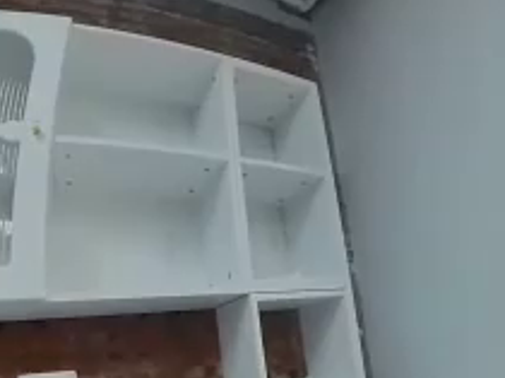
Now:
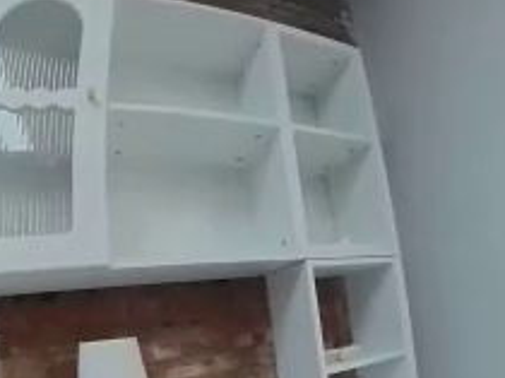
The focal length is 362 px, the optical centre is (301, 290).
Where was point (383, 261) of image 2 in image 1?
[333, 294]
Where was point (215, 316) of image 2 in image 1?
[164, 348]
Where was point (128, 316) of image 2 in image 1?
[75, 347]
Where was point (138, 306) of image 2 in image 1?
[85, 338]
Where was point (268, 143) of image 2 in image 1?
[217, 176]
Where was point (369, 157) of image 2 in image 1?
[321, 190]
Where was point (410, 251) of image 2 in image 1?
[363, 284]
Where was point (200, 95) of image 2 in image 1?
[156, 127]
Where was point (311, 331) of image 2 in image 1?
[256, 365]
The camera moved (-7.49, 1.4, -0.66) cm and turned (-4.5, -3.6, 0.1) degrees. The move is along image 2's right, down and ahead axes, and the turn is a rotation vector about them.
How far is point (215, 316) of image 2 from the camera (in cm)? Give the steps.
Match in image 1: (164, 348)
Lens distortion: too large to triangulate
Depth by eye ≈ 101.1 cm
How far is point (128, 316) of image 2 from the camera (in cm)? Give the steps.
Match in image 1: (75, 347)
Lens distortion: too large to triangulate
Depth by eye ≈ 89.5 cm
